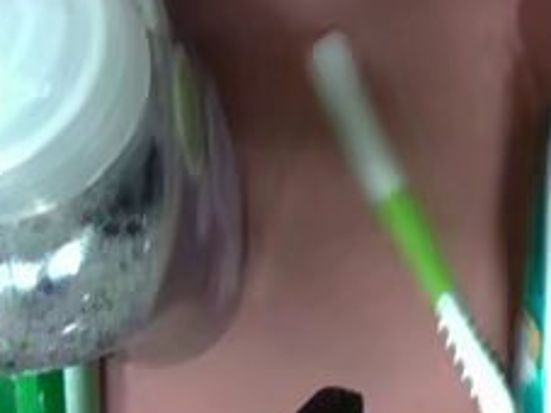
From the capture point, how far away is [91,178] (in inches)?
4.63

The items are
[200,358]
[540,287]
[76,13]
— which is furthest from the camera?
[200,358]

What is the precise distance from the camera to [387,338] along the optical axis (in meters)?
0.217

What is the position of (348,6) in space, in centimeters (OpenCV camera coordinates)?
(2.0, -5.5, 21.7)

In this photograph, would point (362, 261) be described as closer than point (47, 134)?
No

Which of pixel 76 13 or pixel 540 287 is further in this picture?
pixel 540 287

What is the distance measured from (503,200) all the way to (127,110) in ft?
0.444

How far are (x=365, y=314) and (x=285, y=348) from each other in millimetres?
23

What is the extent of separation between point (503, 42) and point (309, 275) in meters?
0.089

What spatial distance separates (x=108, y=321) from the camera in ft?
0.425

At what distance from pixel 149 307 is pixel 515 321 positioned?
12.0 cm

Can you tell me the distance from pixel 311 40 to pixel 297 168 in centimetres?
3.7

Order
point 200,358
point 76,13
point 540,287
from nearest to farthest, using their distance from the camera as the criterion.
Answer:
1. point 76,13
2. point 540,287
3. point 200,358

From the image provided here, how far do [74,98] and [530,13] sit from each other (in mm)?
147

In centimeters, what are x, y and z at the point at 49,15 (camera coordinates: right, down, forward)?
(-2.6, -2.3, 10.2)

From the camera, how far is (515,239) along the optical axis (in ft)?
0.717

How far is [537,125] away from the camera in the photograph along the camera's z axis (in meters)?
0.223

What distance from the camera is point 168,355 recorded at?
20.8 cm

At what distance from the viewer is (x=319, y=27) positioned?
228 millimetres

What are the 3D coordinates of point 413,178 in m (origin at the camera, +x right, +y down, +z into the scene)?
(0.040, -0.008, 0.224)

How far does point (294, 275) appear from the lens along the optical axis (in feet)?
0.728

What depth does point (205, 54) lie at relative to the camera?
0.232 metres

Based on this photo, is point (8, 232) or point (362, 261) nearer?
point (8, 232)
